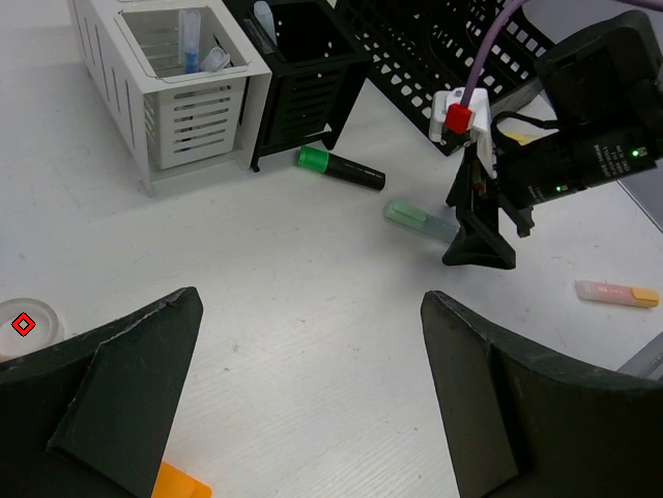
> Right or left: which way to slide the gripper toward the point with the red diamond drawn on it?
left
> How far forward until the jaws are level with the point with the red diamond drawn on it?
7 centimetres
